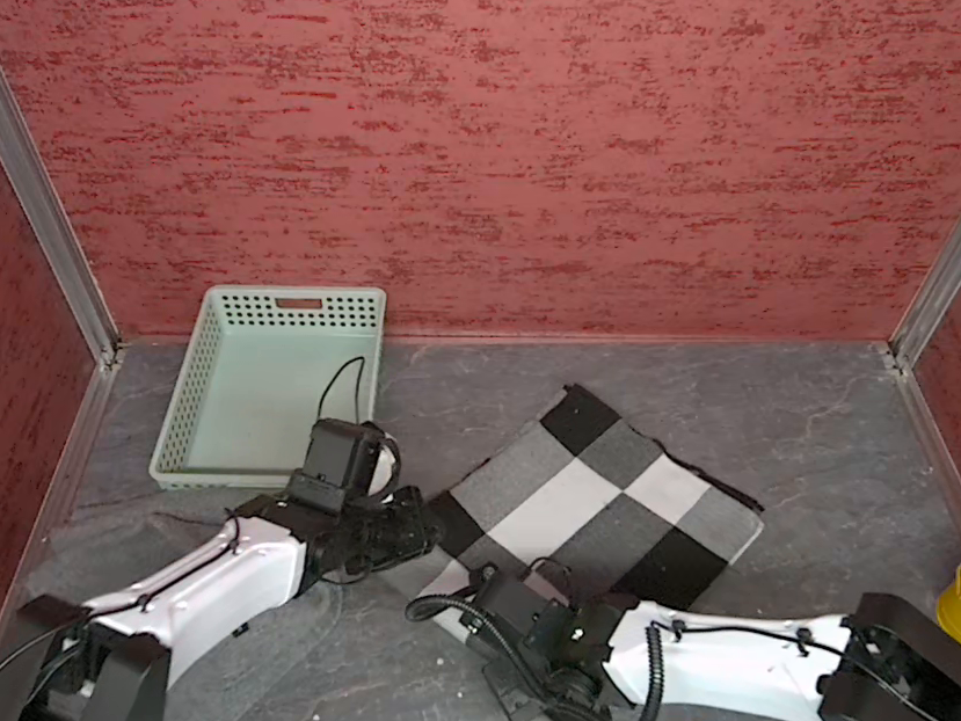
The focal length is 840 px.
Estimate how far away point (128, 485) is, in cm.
107.5
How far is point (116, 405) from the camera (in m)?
1.170
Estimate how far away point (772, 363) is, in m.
1.228
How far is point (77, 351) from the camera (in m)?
1.215
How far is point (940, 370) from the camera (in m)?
1.209
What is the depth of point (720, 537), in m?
1.026
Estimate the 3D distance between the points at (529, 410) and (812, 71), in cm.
53.0
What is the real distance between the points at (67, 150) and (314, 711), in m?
0.732
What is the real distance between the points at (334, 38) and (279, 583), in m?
0.604
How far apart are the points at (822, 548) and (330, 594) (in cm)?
59.6
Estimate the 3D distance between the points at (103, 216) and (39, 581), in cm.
47.5
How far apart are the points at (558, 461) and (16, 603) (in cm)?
69.1
